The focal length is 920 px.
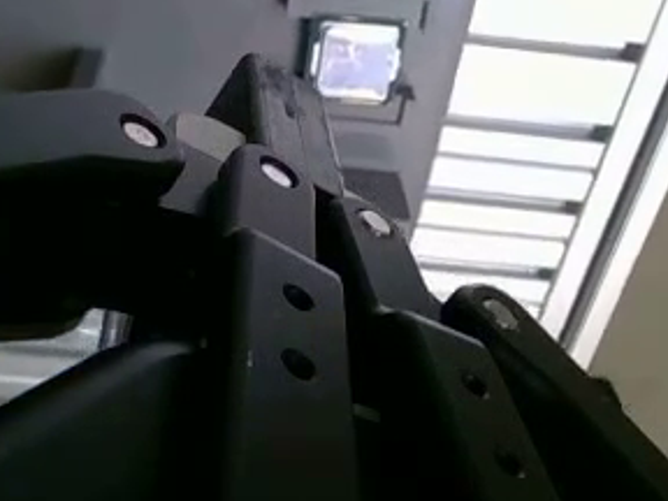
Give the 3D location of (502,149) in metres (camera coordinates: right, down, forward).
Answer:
(0.073, -0.045, 0.410)

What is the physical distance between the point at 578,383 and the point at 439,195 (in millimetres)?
314

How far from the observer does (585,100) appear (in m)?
0.399

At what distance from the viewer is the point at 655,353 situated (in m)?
1.667

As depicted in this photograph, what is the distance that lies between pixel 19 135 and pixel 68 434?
1.43 inches

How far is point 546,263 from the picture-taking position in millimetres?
454

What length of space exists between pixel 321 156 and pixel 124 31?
0.238 m

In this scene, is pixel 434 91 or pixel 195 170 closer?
pixel 195 170

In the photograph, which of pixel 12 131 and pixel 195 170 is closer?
pixel 12 131

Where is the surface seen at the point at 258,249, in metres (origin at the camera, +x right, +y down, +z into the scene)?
(-0.008, 0.000, 0.097)

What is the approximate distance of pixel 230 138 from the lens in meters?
0.131

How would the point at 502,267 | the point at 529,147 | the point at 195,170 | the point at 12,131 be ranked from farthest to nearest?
the point at 502,267 > the point at 529,147 > the point at 195,170 > the point at 12,131

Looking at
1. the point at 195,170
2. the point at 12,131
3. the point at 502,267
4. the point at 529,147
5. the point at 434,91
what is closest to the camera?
the point at 12,131

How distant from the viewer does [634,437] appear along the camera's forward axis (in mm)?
109

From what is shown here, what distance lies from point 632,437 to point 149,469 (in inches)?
2.31

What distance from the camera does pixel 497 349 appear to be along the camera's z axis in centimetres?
11.4

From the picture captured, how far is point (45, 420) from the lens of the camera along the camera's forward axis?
7.2 cm

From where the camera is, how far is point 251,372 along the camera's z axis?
8.0cm

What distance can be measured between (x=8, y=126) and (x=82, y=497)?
43 mm

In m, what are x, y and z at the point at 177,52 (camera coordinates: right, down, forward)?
(-0.062, -0.079, 0.357)

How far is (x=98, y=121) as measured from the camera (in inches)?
4.13

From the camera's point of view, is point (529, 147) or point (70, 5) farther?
point (529, 147)

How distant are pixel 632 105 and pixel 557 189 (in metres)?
0.049
